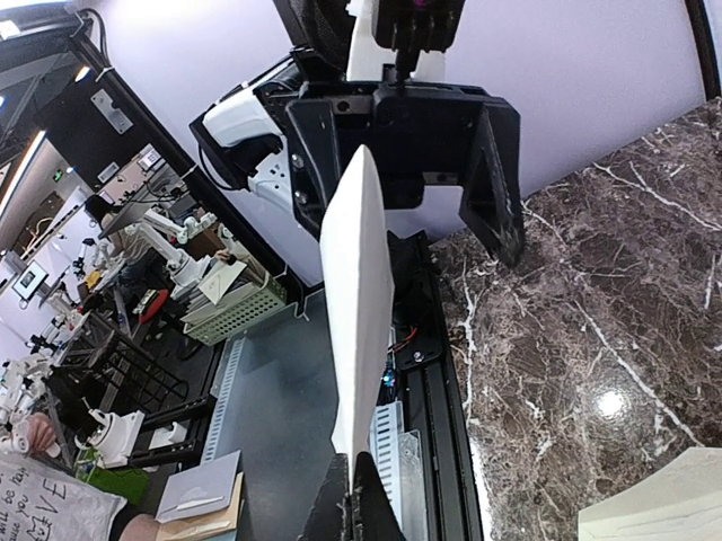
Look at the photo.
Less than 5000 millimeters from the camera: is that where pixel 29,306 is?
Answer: Yes.
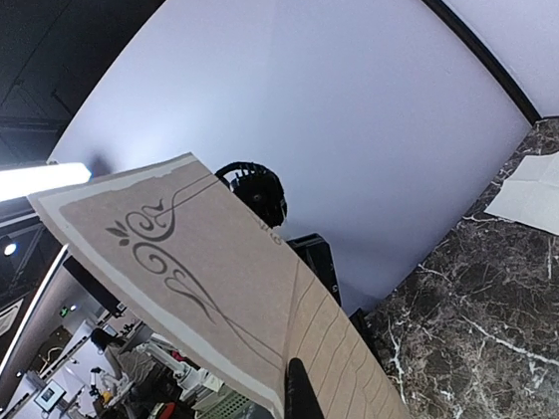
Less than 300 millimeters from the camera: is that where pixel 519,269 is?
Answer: No.
